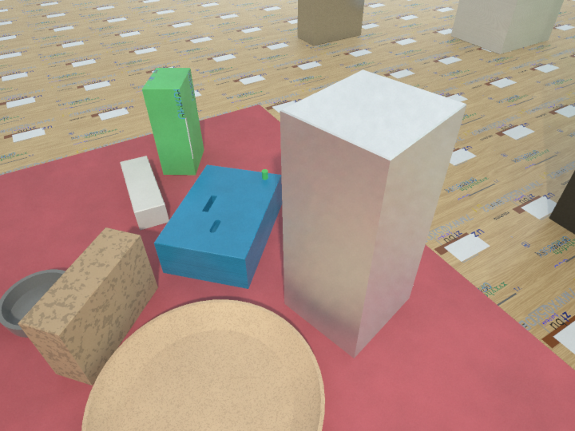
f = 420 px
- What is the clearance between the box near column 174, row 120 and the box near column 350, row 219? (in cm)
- about 22.0 cm
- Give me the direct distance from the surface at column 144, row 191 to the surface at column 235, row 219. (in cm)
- about 12.7 cm
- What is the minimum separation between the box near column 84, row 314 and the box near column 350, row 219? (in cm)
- about 12.1 cm
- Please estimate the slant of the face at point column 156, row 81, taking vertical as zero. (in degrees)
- about 90 deg
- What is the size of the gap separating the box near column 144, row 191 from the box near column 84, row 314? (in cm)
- about 7.0 cm
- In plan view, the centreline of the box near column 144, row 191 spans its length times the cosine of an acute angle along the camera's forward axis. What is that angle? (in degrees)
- about 24 deg
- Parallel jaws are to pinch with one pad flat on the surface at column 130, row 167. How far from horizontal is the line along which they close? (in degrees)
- about 90 deg
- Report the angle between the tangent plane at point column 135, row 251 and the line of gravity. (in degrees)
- about 0 deg
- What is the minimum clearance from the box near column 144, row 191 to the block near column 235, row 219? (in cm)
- about 2.6 cm
